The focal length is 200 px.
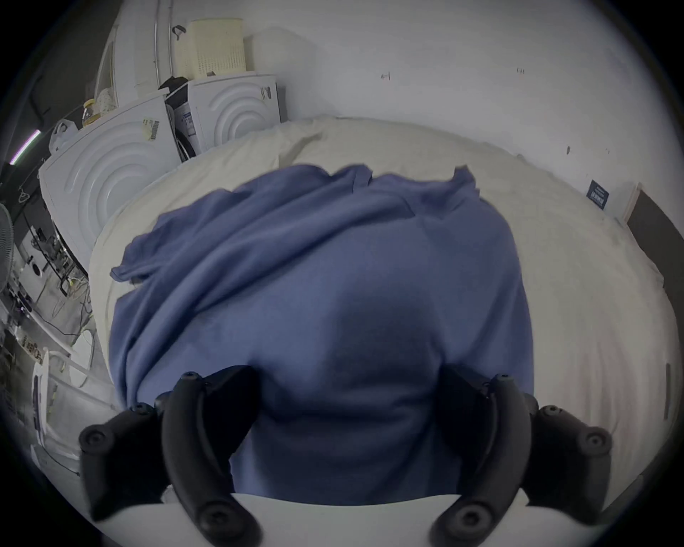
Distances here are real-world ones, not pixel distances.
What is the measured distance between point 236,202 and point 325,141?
0.295 m

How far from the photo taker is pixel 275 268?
125mm

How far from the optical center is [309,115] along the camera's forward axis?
974 millimetres

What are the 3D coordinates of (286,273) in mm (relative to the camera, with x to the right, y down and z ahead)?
(-35, -1, 123)

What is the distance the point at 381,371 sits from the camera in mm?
88

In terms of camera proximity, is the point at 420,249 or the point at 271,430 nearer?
the point at 271,430

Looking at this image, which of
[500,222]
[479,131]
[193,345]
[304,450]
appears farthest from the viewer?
[479,131]

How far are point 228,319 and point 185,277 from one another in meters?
0.058

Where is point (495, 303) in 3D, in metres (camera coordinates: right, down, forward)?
(0.099, 0.019, 0.106)

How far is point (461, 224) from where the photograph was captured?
0.460ft

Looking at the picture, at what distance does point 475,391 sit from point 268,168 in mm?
363

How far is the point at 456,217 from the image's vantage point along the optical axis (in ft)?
0.476

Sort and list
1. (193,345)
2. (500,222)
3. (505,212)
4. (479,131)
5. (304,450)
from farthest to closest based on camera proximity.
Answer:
1. (479,131)
2. (505,212)
3. (500,222)
4. (193,345)
5. (304,450)

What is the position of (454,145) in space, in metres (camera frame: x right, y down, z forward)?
(0.304, -0.350, 0.424)

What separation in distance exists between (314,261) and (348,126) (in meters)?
0.650

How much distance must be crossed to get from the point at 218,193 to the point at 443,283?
239 mm

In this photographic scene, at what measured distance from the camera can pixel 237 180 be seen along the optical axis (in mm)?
273

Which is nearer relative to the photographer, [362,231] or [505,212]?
[362,231]

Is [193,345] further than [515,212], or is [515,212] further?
[515,212]

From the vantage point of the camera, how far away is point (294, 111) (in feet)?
3.228

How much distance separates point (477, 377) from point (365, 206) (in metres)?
0.132

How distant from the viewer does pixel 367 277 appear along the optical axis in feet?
0.357

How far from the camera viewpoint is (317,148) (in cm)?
33.7
